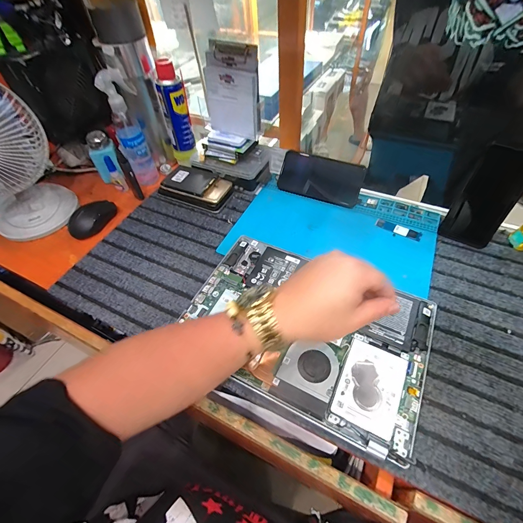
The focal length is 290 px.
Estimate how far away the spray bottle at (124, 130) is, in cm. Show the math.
Edges: (107, 68), (152, 185)
True span ≈ 25.4 cm
Apparent span = √((152 − 107)² + (185 − 68)²) = 125 px
Distance = focal length × true span ÷ apparent span = 290 × 25.4 ÷ 125 = 58.9 cm
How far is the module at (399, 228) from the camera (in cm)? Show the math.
Edges: (376, 222), (421, 237)
True span ≈ 8.6 cm
Apparent span = √((421 − 376)² + (237 − 222)²) = 47 px
Distance = focal length × true span ÷ apparent span = 290 × 8.6 ÷ 47 = 53.1 cm
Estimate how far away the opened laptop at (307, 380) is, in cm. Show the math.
Edges: (179, 318), (422, 403)
True span ≈ 36.3 cm
Apparent span = √((422 − 179)² + (403 − 318)²) = 257 px
Distance = focal length × true span ÷ apparent span = 290 × 36.3 ÷ 257 = 41.0 cm
